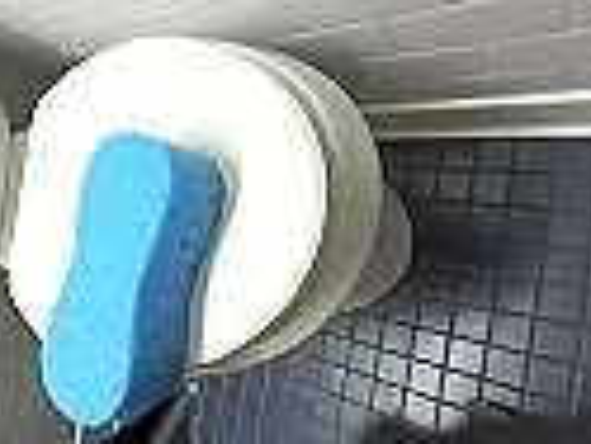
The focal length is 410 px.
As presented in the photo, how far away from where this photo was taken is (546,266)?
2.022ft

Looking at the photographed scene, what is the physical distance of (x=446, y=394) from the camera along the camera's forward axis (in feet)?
2.129

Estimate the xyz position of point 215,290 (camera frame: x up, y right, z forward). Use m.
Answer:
(-0.057, -0.067, 0.335)

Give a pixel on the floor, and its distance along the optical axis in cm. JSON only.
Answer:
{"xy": [503, 266], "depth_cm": 64.2}

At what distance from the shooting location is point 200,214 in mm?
326

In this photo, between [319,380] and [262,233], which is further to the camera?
[319,380]

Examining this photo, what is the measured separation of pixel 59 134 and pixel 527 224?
0.664 m

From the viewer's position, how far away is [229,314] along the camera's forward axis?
12.71 inches

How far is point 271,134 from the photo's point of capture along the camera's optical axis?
333 millimetres

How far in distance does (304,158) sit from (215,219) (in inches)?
3.58

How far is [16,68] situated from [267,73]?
25.14 inches

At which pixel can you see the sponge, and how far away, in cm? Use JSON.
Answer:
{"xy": [134, 276], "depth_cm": 29.7}

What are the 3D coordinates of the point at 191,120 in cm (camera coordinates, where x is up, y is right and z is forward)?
(9.6, -9.9, 38.4)

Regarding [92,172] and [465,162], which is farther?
[465,162]

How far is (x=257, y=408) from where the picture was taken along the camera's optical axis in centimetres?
80.3

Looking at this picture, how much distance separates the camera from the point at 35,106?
76.1 cm

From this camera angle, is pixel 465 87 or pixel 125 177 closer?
pixel 125 177

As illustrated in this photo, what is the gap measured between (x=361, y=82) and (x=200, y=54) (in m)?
0.284

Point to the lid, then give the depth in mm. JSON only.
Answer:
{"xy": [257, 153], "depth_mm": 337}

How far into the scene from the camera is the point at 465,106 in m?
0.592
